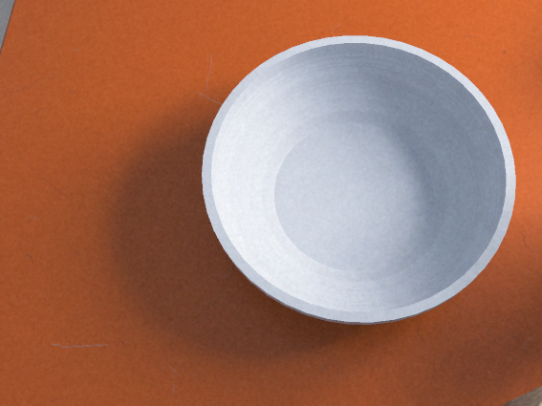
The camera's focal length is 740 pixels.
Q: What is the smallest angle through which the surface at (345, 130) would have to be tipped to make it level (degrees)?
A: 0
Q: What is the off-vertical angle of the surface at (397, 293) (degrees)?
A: 52
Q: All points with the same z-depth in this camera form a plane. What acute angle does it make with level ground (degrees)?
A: 22
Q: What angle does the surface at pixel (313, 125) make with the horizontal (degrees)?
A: 26
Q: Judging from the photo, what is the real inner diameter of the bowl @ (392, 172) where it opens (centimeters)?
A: 12
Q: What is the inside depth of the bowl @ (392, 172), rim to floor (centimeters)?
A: 3
